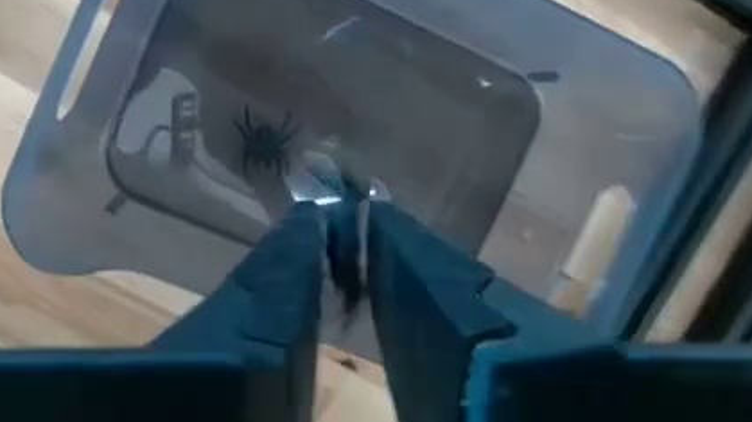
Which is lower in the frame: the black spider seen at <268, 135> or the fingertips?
The fingertips.
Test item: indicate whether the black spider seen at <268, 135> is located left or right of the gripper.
Left.
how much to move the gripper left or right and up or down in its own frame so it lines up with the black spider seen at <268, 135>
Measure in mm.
Left: 22mm, then down: 37mm.
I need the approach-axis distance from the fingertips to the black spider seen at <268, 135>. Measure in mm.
Approx. 141mm.
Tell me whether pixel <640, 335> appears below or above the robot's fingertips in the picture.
Below.
